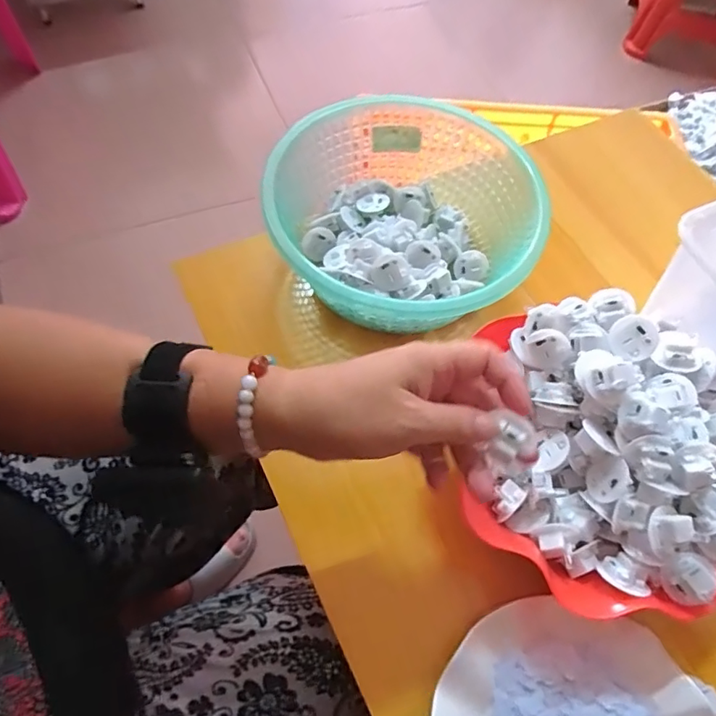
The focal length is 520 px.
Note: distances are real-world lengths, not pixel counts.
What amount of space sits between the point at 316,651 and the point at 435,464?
204mm

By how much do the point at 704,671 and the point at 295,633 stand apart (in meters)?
0.299

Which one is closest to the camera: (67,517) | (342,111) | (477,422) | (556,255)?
(477,422)

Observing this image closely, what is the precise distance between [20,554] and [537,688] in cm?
40.5

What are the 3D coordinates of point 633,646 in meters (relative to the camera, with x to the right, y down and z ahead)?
(0.189, 0.198, 0.360)

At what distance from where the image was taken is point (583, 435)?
36.1cm

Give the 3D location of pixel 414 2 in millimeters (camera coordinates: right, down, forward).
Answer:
(220, -1393, 2055)

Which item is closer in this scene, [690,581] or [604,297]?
[690,581]

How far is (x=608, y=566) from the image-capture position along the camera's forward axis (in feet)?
1.131

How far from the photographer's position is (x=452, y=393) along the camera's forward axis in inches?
12.21

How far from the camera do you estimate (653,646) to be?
0.358m

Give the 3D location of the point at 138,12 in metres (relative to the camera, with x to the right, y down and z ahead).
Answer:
(-0.696, -1.093, 1.659)

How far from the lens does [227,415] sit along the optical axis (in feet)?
0.955

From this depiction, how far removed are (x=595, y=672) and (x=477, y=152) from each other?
0.441 meters

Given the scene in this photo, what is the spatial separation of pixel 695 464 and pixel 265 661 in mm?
336

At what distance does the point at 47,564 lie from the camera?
43.4 centimetres

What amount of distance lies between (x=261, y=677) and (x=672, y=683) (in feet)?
0.940

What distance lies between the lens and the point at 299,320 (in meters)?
0.505

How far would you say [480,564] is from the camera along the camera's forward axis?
1.288ft

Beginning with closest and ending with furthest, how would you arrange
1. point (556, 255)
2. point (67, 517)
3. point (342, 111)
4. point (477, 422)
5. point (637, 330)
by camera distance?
point (477, 422), point (637, 330), point (67, 517), point (342, 111), point (556, 255)

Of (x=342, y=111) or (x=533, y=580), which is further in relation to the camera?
(x=342, y=111)

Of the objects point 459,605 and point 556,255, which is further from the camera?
point 556,255

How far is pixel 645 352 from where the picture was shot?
0.368 metres
